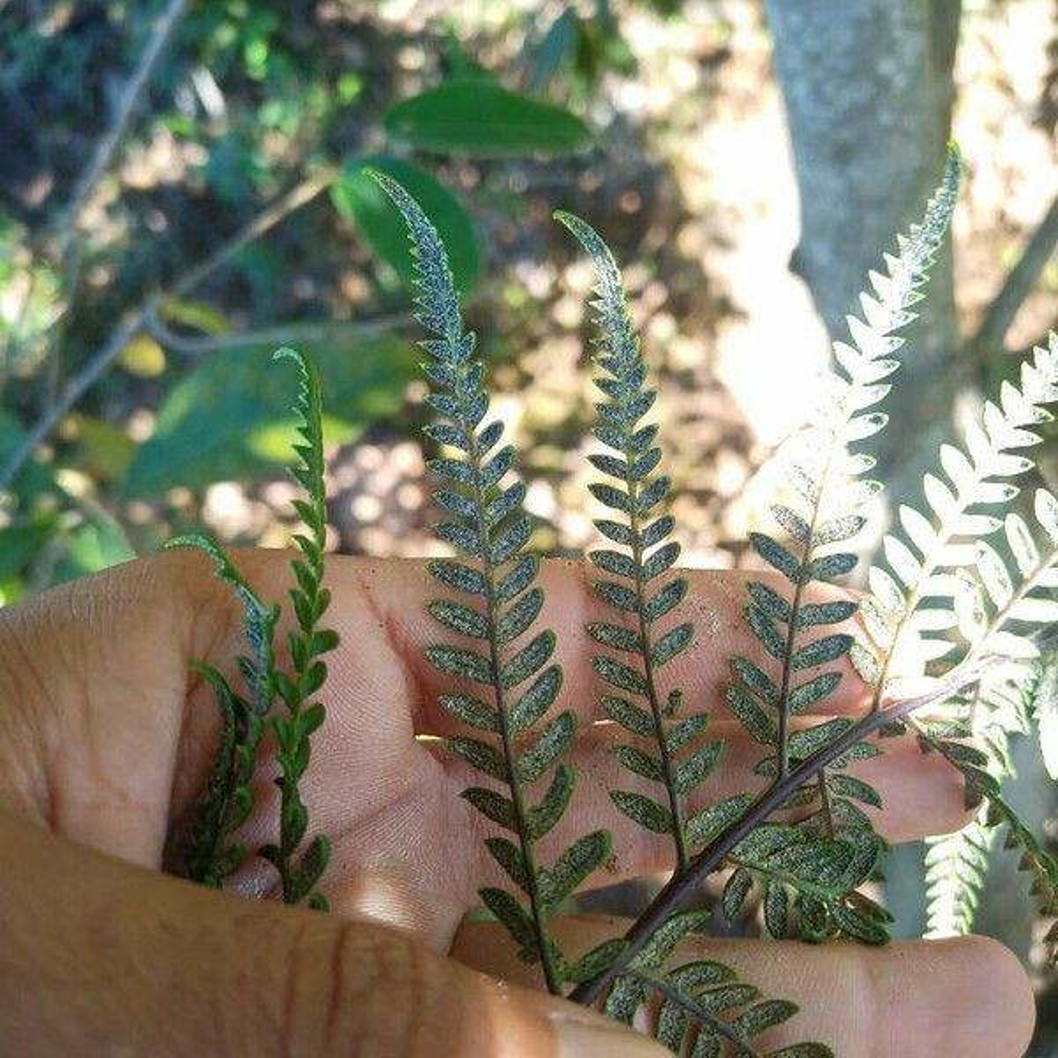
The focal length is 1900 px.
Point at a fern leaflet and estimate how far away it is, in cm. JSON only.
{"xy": [494, 625], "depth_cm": 25.2}
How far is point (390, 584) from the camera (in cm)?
28.1
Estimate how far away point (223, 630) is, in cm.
26.6
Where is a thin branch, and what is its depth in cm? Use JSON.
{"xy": [753, 819], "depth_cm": 25.1}
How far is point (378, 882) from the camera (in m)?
0.282
